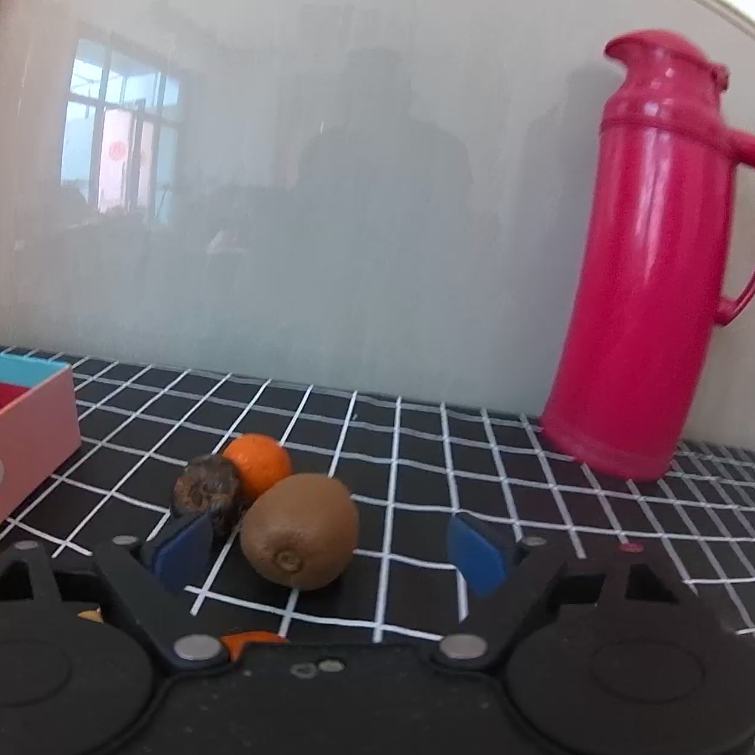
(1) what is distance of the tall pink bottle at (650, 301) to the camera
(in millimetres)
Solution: 263 mm.
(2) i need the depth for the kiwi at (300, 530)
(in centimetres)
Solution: 17.1 cm.
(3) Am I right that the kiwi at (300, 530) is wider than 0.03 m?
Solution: Yep.
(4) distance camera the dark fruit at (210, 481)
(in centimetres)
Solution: 20.5 cm.
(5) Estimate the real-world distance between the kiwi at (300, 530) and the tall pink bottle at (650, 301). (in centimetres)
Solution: 29.1 cm.
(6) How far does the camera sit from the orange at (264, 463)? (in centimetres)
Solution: 22.7 cm.
